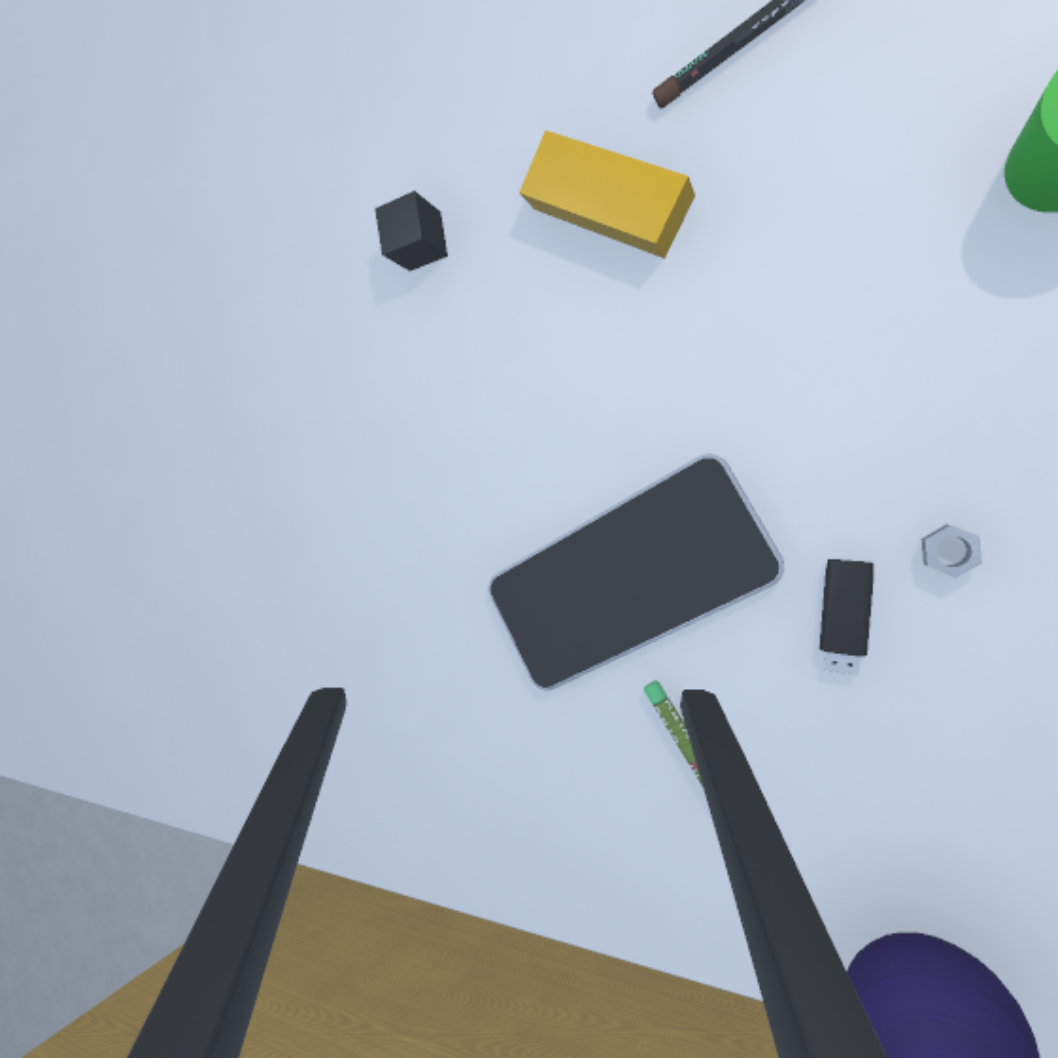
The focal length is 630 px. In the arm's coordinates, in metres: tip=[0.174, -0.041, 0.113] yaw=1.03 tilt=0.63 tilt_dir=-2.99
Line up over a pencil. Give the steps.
Pencil: pixel (722, 50)
Going straight down, the gripper lands at: (676, 591)
Error right in the image: about 0.015 m
Error up in the image: about 0.254 m
Image right, in the arm's axes = (cos(yaw), sin(yaw)) = (cos(1.03), sin(1.03)) = (0.515, 0.857)
Image up, in the arm's axes = (-sin(yaw), cos(yaw)) = (-0.857, 0.515)
Move = error right * image right + error up * image up = 0.015 * (0.515, 0.857) + 0.254 * (-0.857, 0.515) = (-0.210, 0.144) m
Target = tip + move = (0.174, -0.041) + (-0.210, 0.144) = (-0.036, 0.103) m
Distance to move = sqrt((-0.210)^2 + 0.144^2) = 0.255 m
Lined up to begin with (within 0.02 m)? 0.255 >= 0.02, so no
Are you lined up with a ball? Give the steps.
Ball: pixel (938, 1002)
Going straight down, the gripper lands at: (676, 591)
Error right in the image: about 0.107 m
Error up in the image: about -0.140 m
Image right, in the arm's axes = (cos(yaw), sin(yaw)) = (cos(1.03), sin(1.03)) = (0.515, 0.857)
Image up, in the arm's axes = (-sin(yaw), cos(yaw)) = (-0.857, 0.515)
Move = error right * image right + error up * image up = 0.107 * (0.515, 0.857) + (-0.140) * (-0.857, 0.515) = (0.175, 0.020) m
Target = tip + move = (0.174, -0.041) + (0.175, 0.020) = (0.349, -0.021) m
Distance to move = sqrt(0.175^2 + 0.020^2) = 0.176 m
Lined up (within 0.02 m)? 0.176 >= 0.02, so no
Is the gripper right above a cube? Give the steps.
Cube: pixel (410, 231)
Going straight down, the gripper lands at: (676, 591)
Error right in the image: about -0.146 m
Error up in the image: about 0.190 m
Image right, in the arm's axes = (cos(yaw), sin(yaw)) = (cos(1.03), sin(1.03)) = (0.515, 0.857)
Image up, in the arm's axes = (-sin(yaw), cos(yaw)) = (-0.857, 0.515)
Move = error right * image right + error up * image up = -0.146 * (0.515, 0.857) + 0.190 * (-0.857, 0.515) = (-0.238, -0.027) m
Target = tip + move = (0.174, -0.041) + (-0.238, -0.027) = (-0.064, -0.068) m
Distance to move = sqrt((-0.238)^2 + (-0.027)^2) = 0.240 m
Lined up (within 0.02 m)? 0.240 >= 0.02, so no
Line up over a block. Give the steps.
Block: pixel (607, 193)
Going straight down, the gripper lands at: (676, 591)
Error right in the image: about -0.036 m
Error up in the image: about 0.193 m
Image right, in the arm's axes = (cos(yaw), sin(yaw)) = (cos(1.03), sin(1.03)) = (0.515, 0.857)
Image up, in the arm's axes = (-sin(yaw), cos(yaw)) = (-0.857, 0.515)
Move = error right * image right + error up * image up = -0.036 * (0.515, 0.857) + 0.193 * (-0.857, 0.515) = (-0.184, 0.069) m
Target = tip + move = (0.174, -0.041) + (-0.184, 0.069) = (-0.010, 0.028) m
Distance to move = sqrt((-0.184)^2 + 0.069^2) = 0.197 m
Lined up to begin with (within 0.02 m)? 0.197 >= 0.02, so no
